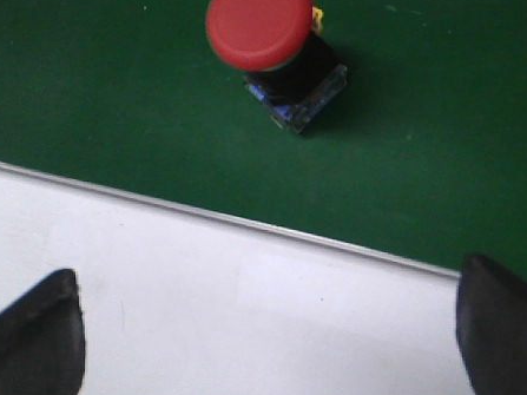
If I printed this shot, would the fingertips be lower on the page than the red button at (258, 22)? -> yes
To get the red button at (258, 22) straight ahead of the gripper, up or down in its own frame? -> up
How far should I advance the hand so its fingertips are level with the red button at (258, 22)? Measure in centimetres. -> 8.2 centimetres
